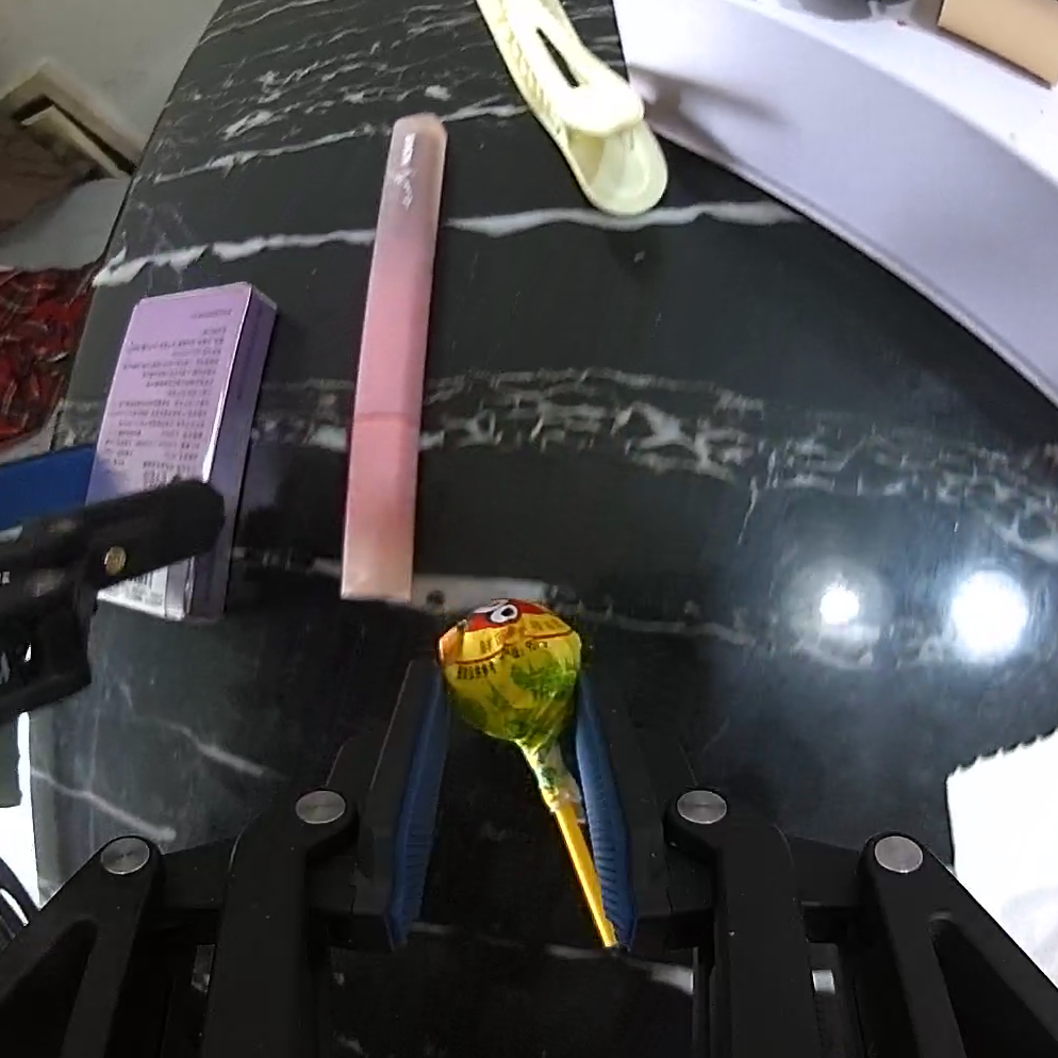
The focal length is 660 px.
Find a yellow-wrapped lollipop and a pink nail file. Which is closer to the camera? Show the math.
Yellow-wrapped lollipop: at (510, 662), depth: about 11.1 cm
Pink nail file: at (397, 301), depth: about 15.0 cm
Compare the depths: 11.1 < 15.0
Answer: yellow-wrapped lollipop
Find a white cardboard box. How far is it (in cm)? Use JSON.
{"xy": [1030, 205], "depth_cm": 8.0}
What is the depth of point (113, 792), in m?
0.164
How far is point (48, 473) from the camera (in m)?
0.152
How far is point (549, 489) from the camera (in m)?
0.145
